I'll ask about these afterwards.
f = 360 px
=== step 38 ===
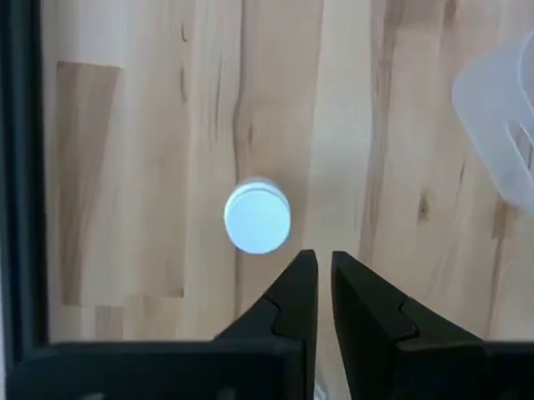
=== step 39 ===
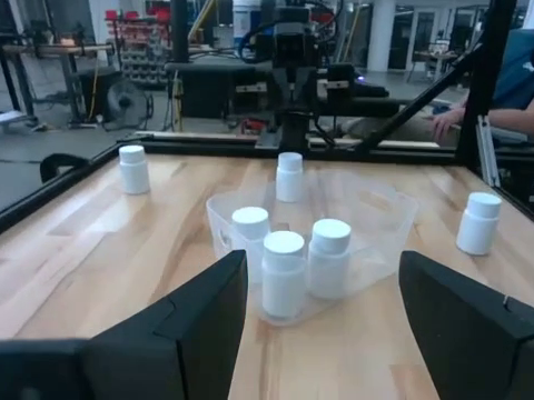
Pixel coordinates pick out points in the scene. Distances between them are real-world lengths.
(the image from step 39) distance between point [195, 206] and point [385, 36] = 3773 millimetres
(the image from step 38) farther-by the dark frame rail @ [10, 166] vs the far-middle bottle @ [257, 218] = 47 millimetres
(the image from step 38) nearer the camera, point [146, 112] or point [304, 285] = Point [304, 285]
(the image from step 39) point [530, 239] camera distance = 462 millimetres
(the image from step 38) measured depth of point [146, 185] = 271 millimetres
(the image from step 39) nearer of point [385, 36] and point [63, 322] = Point [63, 322]
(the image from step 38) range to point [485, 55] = 261 millimetres
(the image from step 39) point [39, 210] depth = 550 millimetres
